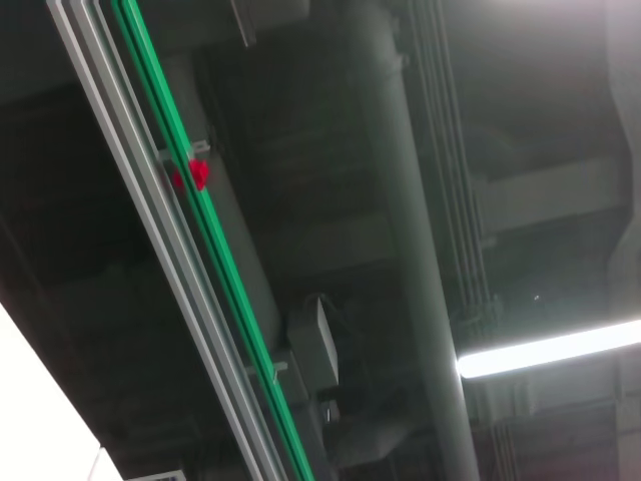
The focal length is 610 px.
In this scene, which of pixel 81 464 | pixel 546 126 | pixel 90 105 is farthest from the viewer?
pixel 546 126

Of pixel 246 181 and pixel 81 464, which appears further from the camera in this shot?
pixel 246 181

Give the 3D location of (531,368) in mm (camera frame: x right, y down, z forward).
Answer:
(947, 543, 2678)

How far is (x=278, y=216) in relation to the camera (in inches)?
90.60

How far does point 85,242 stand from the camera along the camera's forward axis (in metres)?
2.144

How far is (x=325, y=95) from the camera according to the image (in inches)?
84.37

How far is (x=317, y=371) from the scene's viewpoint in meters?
2.331

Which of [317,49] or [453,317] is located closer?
[317,49]

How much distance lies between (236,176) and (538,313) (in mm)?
1350

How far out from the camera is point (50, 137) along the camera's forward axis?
6.722ft

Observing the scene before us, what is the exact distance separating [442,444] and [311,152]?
4.632ft

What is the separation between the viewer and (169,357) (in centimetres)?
224.2

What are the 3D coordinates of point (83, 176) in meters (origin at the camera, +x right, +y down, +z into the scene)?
(-0.779, -0.227, 2.083)

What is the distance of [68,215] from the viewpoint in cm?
212.3

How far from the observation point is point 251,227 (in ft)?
7.599

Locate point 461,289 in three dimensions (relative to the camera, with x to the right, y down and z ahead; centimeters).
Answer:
(59.9, 18.5, 248.3)

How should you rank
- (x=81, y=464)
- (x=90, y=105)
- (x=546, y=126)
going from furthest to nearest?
(x=546, y=126), (x=90, y=105), (x=81, y=464)

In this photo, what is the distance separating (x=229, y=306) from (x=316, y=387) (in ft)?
1.782

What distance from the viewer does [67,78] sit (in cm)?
198.3

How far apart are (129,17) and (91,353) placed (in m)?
1.201

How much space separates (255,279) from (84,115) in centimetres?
81.0

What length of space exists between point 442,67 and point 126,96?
1.058 meters
